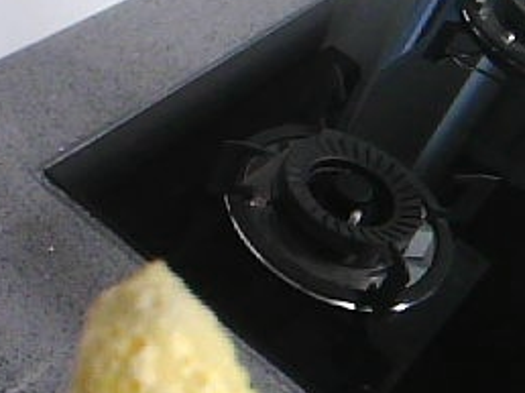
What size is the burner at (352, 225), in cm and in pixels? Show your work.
Physical span ≈ 17.9 cm
Edge pixels: (228, 157), (443, 276)
Apparent span = sqrt((443 - 228)^2 + (276 - 157)^2) = 246 px
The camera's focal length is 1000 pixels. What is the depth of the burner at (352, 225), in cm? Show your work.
Distance = focal length * physical span / apparent span = 1000 * 17.9 / 246 = 72.8 cm
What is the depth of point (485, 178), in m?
0.834
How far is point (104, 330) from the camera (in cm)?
10.9
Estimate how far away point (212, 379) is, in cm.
10.3
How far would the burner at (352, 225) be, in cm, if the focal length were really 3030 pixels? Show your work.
Distance = focal length * physical span / apparent span = 3030 * 17.9 / 246 = 220.5 cm
